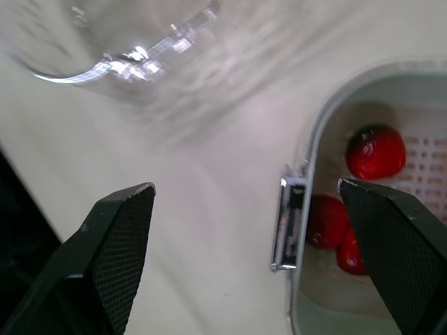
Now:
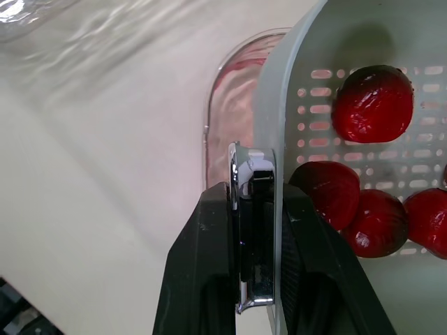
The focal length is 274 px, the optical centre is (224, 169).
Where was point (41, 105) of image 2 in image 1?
[155, 148]
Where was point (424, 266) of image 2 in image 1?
out of view
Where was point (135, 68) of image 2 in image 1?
[240, 114]
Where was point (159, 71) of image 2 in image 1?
[264, 117]
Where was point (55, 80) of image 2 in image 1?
[169, 126]
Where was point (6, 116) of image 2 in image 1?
[126, 157]
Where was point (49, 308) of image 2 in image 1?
out of view
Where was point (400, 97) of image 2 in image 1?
moved
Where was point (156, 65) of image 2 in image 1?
[261, 111]
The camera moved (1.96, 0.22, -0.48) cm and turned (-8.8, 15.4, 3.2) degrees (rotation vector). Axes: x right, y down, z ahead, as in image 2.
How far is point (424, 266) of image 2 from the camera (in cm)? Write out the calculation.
Same point in image 1: out of view, so can't triangulate
Depth by eye: about 14.4 cm
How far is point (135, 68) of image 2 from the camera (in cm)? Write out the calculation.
Same point in image 1: (240, 114)
Lens distortion: small
With the camera's turn undone = (240, 114) rotated by (8.8, -15.4, -3.2) degrees = (160, 68)
Shift in x = 160 - 135 = 25 px
Pixels from centre = 160 - 224 = -64 px
Depth = (focal length * move right - pixels from centre * move ahead) / shift = (274 * 1.96 - (-64) * (-0.48)) / 25 = (537.04 - 30.72) / 25 = 506.32 / 25 = 20.3 cm
